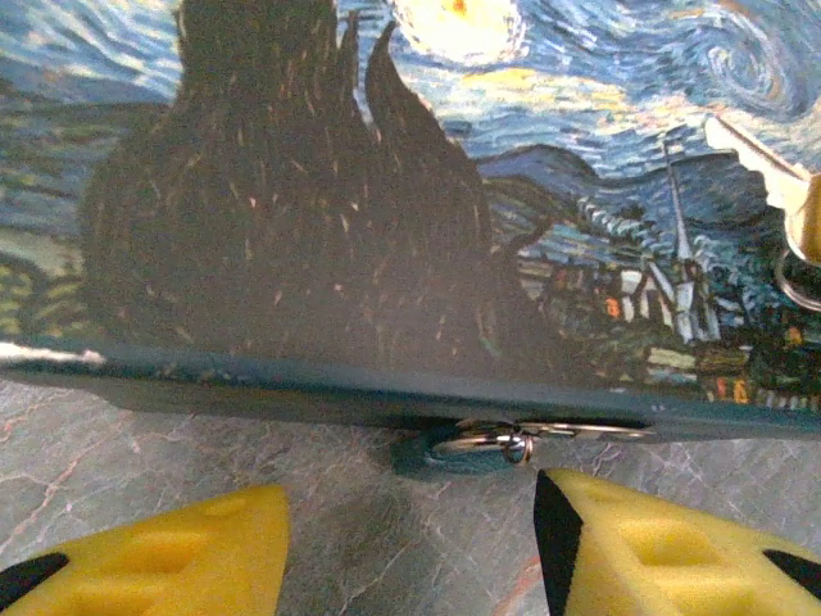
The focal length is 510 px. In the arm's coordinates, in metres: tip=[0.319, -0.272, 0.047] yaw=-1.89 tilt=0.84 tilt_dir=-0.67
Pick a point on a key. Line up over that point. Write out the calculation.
Key: pixel (767, 173)
Spot straight below the gripper: (362, 492)
Error right in the image ≈ 0.049 m
Error up in the image ≈ 0.051 m
Image right, in the arm's axes = (cos(yaw), sin(yaw)) = (cos(-1.89), sin(-1.89)) = (-0.314, -0.949)
Image up, in the arm's axes = (-sin(yaw), cos(yaw)) = (0.949, -0.314)
Move = error right × image right + error up × image up = 0.049 × (-0.314, -0.949) + 0.051 × (0.949, -0.314) = (0.033, -0.063) m
Goal = tip + move = (0.319, -0.272) + (0.033, -0.063) = (0.352, -0.335) m
Distance to move = √(0.033² + (-0.063)²) = 0.071 m
Lined up already (within 0.02 m)? 0.071 ≥ 0.02, so no
